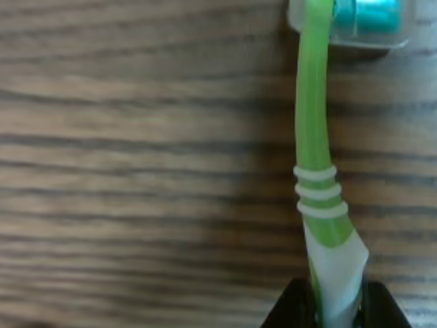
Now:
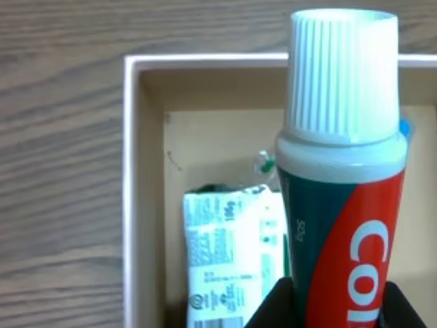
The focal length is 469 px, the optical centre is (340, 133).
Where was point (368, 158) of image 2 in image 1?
moved
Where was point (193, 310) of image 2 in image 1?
out of view
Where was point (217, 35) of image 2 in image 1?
out of view
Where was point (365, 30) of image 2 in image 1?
moved
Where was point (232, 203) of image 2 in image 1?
out of view
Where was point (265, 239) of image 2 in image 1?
out of view
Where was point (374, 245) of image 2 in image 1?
moved
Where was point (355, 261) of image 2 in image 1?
moved
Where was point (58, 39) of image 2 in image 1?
out of view
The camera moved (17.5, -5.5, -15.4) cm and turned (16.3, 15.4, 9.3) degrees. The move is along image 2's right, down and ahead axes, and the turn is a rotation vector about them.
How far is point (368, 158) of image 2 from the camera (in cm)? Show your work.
In image 1: it moved, so can't triangulate
Estimated depth ≈ 6.7 cm
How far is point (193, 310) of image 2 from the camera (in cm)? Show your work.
In image 1: out of view, so can't triangulate
Estimated depth ≈ 24.8 cm
